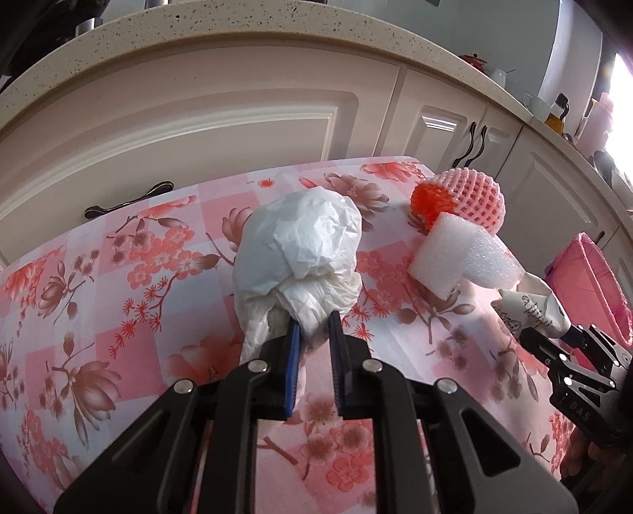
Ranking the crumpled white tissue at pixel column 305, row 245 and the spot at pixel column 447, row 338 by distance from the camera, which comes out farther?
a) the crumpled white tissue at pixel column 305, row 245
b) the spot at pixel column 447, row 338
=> b
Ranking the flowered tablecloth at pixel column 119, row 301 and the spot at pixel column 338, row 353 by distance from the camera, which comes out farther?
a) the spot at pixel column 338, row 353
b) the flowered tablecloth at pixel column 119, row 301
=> b
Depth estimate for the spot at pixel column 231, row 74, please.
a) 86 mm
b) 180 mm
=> b
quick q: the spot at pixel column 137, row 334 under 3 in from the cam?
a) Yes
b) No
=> b
